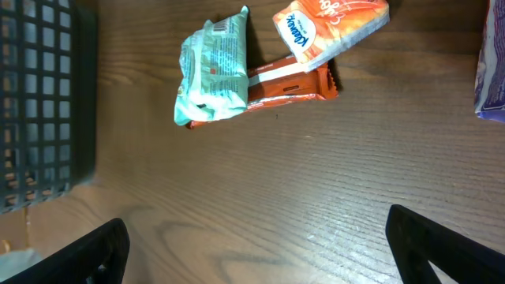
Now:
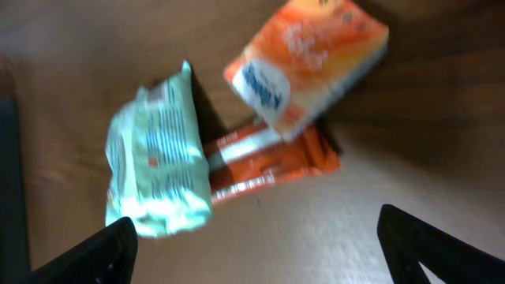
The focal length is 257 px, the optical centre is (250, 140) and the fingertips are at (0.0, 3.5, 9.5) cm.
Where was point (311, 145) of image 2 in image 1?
[321, 79]
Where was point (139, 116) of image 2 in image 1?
[207, 38]
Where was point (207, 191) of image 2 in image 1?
[245, 97]
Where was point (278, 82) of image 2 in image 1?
[308, 29]
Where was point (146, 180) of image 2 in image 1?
[207, 81]
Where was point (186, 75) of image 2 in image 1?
[244, 15]
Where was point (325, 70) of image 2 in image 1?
[341, 26]
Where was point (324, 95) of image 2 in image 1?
[337, 43]
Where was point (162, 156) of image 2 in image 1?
[219, 68]
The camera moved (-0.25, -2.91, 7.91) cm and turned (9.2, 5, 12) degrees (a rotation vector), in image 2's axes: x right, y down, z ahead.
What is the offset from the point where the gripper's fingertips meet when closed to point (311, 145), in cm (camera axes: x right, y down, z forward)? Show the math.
Match in image 1: (321, 79)
Lens distortion: small
Corrected for the turn = (321, 79) rotated by (-9.2, -5, -12) degrees = (287, 111)
Disparity in y = 111 - 145 = -34 px
Pixels from centre = 111 - 140 = -29 px
Depth = (focal length · move down - pixels from centre · move ahead) / disparity = (257 · (-2.91) - (-29) · 7.91) / (-34) = (-747.87 - (-229.39)) / (-34) = -518.48 / (-34) = 15.2 cm
Right of the camera = (x - centre x) · depth / focal length = (311 - 250) · 15.2 / 257 = 3.6 cm
Down from the camera = (y - centre y) · depth / focal length = (145 - 140) · 15.2 / 257 = 0.3 cm
From the fingertips = (right, down, depth) - fingertips = (3.6, 0.3, 15.2) - (0.0, 3.5, 9.5) = (3.6, -3.2, 5.7) cm
Would closing now pinch that exact spot? no
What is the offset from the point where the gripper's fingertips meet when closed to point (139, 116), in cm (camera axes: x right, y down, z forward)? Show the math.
Match in image 1: (207, 38)
Lens distortion: small
Corrected for the turn = (207, 38) rotated by (-9.2, -5, -12) degrees = (170, 94)
Disparity in x = 170 - 139 = 31 px
Pixels from centre = 170 - 250 = -80 px
Depth = (focal length · move right - pixels from centre · move ahead) / disparity = (257 · (-0.25) - (-80) · 7.91) / 31 = (-64.25 - (-632.8)) / 31 = 568.55 / 31 = 18.3 cm
Right of the camera = (x - centre x) · depth / focal length = (139 - 250) · 18.3 / 257 = -7.9 cm
Down from the camera = (y - centre y) · depth / focal length = (116 - 140) · 18.3 / 257 = -1.7 cm
From the fingertips = (right, down, depth) - fingertips = (-7.9, -1.7, 18.3) - (0.0, 3.5, 9.5) = (-7.9, -5.2, 8.8) cm
Would closing now pinch that exact spot? no
